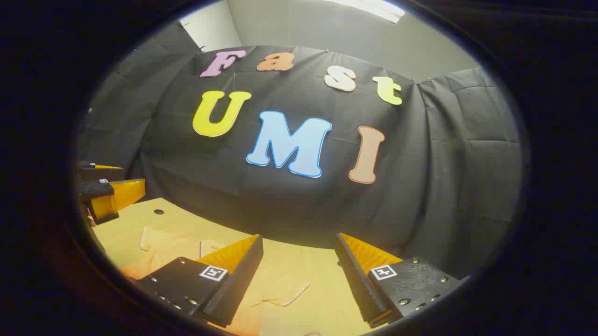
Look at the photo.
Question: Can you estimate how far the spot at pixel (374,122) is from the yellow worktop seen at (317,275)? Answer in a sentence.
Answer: They're about 0.793 m apart.

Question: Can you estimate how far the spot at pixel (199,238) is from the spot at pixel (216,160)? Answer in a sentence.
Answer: They're about 0.402 m apart.

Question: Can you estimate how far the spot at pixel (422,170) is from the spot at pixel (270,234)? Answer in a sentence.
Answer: They're about 0.912 m apart.

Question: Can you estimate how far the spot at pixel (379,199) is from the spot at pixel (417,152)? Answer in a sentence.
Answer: They're about 0.393 m apart.

